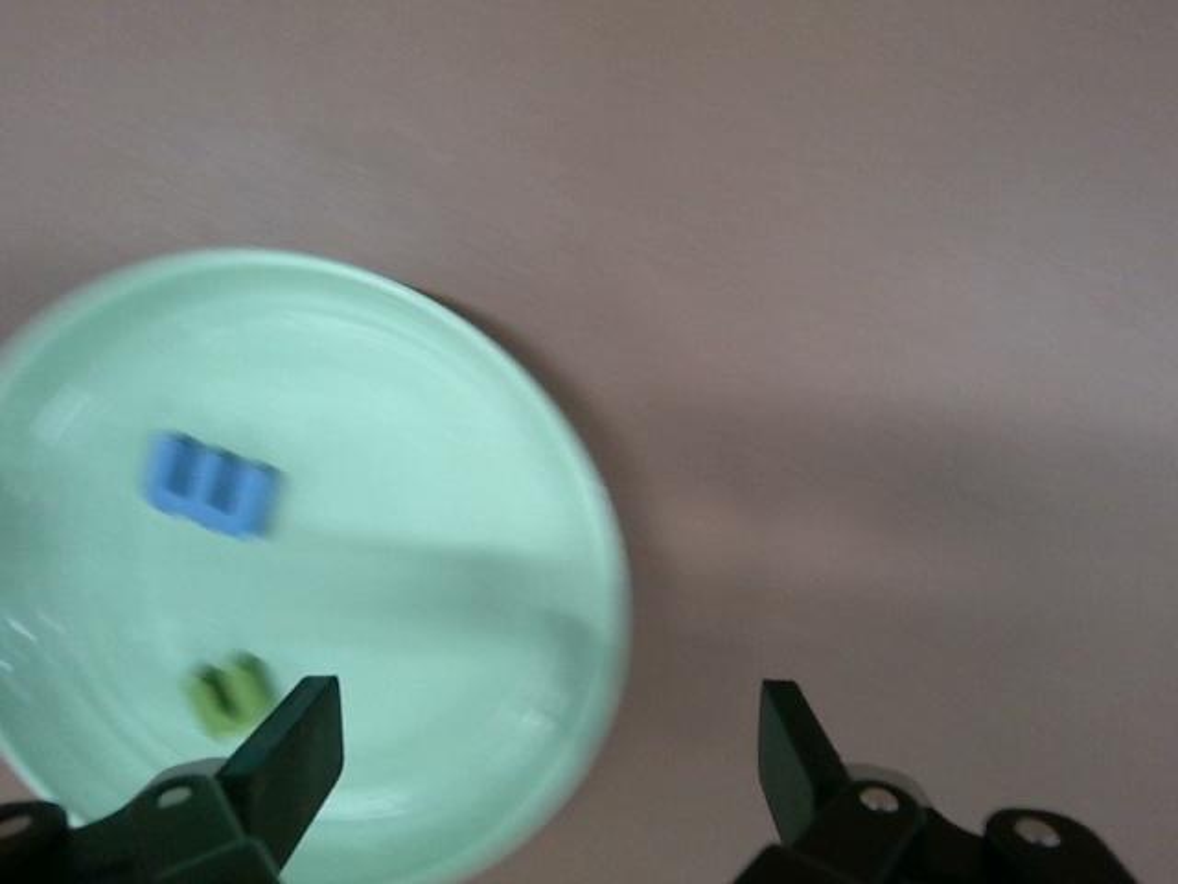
### Would rotating the camera to the left push the blue m-like letter seen at (210, 483) further from the centre of view?
no

### Picture a shutter sliding up over the image from the bottom. Which gets covered first: the small green letter seen at (230, 697) or the blue m-like letter seen at (210, 483)?
the small green letter

